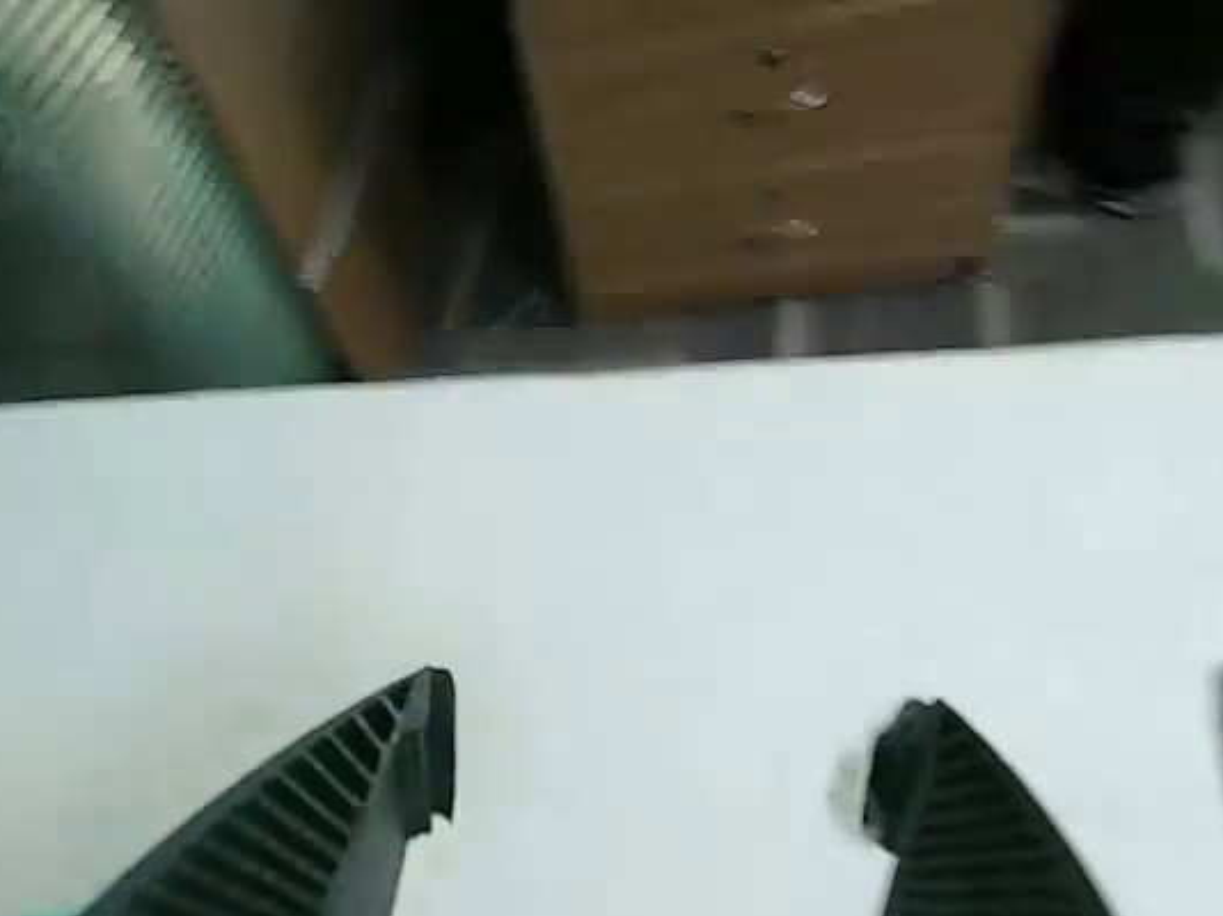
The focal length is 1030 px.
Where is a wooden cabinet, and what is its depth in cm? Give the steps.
Position in the image: (772, 140)
Endpoints: (543, 158), (1008, 158)
Span in pixels = 1008 − 543 = 465 px
True span ≈ 58.7 cm
Distance = focal length × true span / span in pixels = 1030 × 58.7 / 465 = 130.0 cm
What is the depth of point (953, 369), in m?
0.429
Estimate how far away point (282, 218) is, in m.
1.357
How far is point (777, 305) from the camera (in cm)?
153.0
